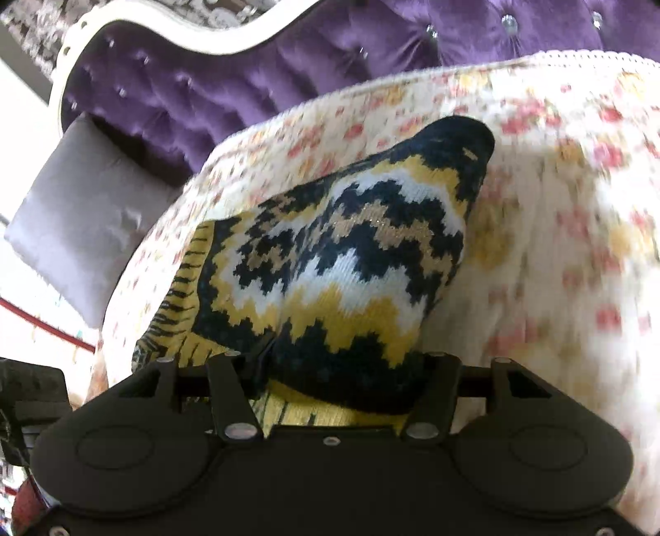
- how far away is the spot at (106, 261) from the camera in this shot
In centimetres, please. Roughly is fine.
- 51 cm
- For this image, is the camera closer to the floral cover at (557, 248) or not, when compared with the spot at (88, 211)? Answer yes or no. (Use "not visible" if it's out of view.)
- yes
- What distance is there between the pale grey cushion at (87, 210) and the spot at (107, 81)? In centimetres, please. Roughly is fine. (Use "not visible" if it's out of view.)
- 30 cm
- The purple tufted backrest at (231, 83) to the spot at (218, 122), how far? In centimetres, please. Roughly is fine. (Use "not visible" if it's out of view.)
- 10 cm
- Is the spot at (204, 122) set back farther from the camera than the spot at (496, 210)? Answer yes or no.
- yes
